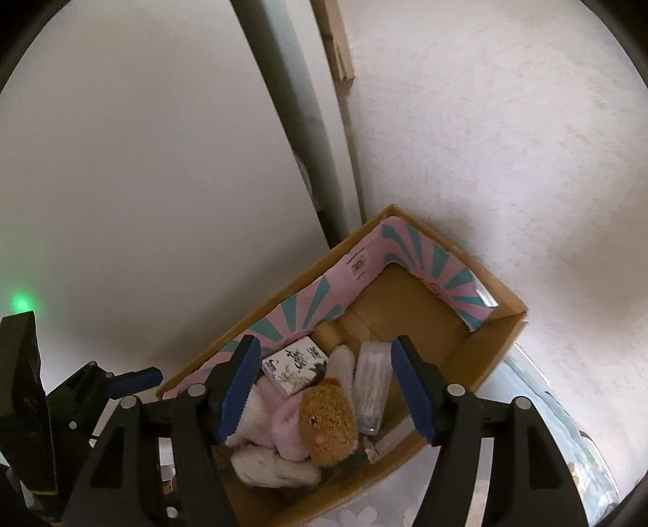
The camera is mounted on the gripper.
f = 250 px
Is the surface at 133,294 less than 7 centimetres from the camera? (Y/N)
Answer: N
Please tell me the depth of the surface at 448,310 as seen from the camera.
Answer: 26.0 centimetres
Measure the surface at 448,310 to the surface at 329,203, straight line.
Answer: 18.3 centimetres
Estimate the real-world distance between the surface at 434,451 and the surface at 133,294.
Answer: 32.7 centimetres
